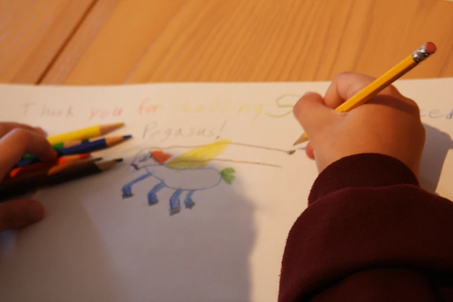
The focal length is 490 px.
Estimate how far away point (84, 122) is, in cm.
47.8
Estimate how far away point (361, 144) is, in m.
0.345
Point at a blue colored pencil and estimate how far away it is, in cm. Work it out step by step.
Location: (80, 149)
Edge pixels: (16, 164), (131, 136)
Apparent size = √((131 − 16)² + (164 − 136)²) = 118 px
Physical size ≈ 10.8 cm
Distance from the camera = focal length × physical size / apparent size = 490 × 10.8 / 118 = 44.8 cm
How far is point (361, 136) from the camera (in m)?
0.348
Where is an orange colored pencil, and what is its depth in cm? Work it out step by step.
Location: (46, 164)
Edge pixels: (8, 174), (90, 154)
Apparent size = √((90 − 8)² + (174 − 154)²) = 84 px
Physical size ≈ 7.5 cm
Distance from the camera = focal length × physical size / apparent size = 490 × 7.5 / 84 = 43.8 cm
